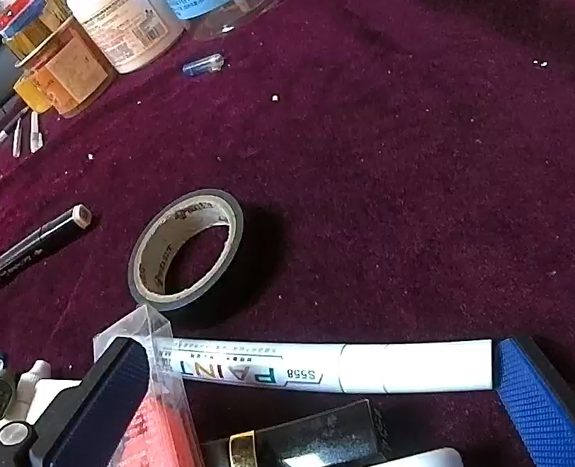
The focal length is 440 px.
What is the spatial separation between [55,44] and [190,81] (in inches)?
6.64

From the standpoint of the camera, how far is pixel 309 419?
4.23 inches

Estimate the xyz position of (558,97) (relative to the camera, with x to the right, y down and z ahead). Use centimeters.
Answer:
(11.0, -5.5, 14.7)

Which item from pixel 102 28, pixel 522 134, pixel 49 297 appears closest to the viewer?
pixel 522 134

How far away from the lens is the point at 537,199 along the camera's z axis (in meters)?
0.129

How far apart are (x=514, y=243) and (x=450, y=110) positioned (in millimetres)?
72

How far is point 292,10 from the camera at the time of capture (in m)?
0.292

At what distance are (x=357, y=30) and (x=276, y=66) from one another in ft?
0.179

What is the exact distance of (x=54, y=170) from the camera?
1.097ft

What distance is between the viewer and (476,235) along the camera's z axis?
134 millimetres

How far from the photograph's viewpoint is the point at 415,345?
112 millimetres

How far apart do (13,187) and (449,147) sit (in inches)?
15.62

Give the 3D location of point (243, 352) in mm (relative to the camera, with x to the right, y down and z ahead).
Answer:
(-14, 37, 134)

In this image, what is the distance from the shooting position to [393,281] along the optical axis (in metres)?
0.140

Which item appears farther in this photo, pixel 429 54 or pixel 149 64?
pixel 149 64

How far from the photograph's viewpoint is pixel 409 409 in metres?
0.113

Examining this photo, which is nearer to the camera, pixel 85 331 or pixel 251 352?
pixel 251 352

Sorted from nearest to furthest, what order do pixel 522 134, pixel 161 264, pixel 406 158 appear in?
pixel 522 134 → pixel 406 158 → pixel 161 264

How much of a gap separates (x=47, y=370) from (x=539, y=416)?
20.3 cm

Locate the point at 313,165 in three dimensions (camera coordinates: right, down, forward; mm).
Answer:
(11, -29, 189)

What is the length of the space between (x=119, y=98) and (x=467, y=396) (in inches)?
13.42

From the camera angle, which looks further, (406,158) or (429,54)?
(429,54)

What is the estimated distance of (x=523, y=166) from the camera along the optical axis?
139 millimetres
